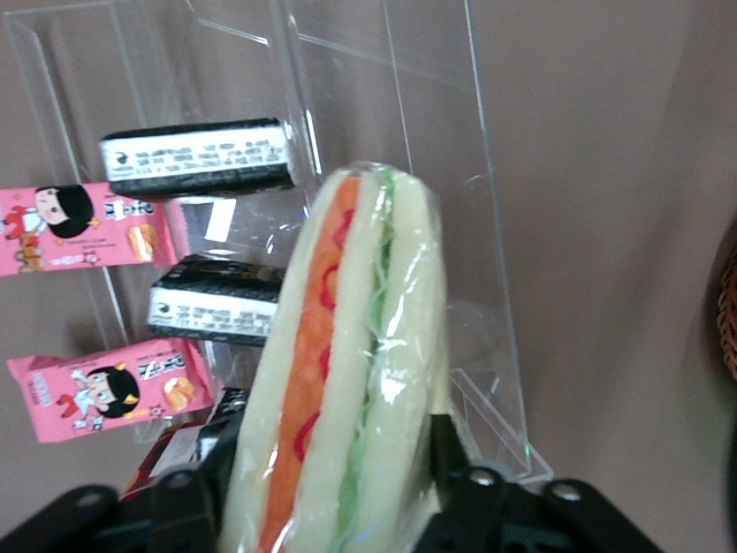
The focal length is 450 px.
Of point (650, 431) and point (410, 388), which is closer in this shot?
point (410, 388)

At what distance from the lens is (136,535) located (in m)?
0.079

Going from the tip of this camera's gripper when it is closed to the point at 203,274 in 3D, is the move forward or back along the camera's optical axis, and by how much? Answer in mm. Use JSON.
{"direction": "forward", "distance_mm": 44}

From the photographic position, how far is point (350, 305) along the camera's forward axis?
143mm

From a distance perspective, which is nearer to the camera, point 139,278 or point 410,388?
point 410,388

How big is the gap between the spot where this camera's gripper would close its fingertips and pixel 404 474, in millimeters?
34

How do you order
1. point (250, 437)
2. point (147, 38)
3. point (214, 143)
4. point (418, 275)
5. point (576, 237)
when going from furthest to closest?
point (576, 237) → point (147, 38) → point (214, 143) → point (418, 275) → point (250, 437)

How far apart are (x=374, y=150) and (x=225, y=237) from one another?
0.126 metres

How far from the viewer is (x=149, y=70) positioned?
0.987 feet

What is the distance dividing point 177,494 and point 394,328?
0.241ft

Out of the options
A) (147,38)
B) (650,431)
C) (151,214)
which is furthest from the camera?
(650,431)

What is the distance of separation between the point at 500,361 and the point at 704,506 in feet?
0.835

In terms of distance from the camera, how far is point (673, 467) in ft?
1.311

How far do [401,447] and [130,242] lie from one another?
0.694 ft

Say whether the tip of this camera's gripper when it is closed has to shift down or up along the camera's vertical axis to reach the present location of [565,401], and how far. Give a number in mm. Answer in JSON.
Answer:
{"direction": "down", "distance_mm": 53}

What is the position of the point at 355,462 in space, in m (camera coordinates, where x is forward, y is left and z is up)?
(0.126, 0.005, -0.053)

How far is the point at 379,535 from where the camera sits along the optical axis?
0.119 metres

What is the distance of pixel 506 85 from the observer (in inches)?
12.90

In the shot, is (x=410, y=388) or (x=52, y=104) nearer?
(x=410, y=388)

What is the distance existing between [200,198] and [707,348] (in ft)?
1.388

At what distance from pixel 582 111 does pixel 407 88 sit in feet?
0.448

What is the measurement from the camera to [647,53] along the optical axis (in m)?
0.335

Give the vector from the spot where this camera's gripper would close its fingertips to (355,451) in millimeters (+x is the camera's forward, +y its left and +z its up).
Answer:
(-28, -4, 3)

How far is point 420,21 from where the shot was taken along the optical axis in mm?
314

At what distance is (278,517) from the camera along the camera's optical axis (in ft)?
0.383

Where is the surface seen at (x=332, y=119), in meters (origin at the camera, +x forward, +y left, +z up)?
(0.319, 0.030, 0.114)

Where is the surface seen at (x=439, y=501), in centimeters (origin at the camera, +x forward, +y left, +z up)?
(12.0, -1.8, -6.1)
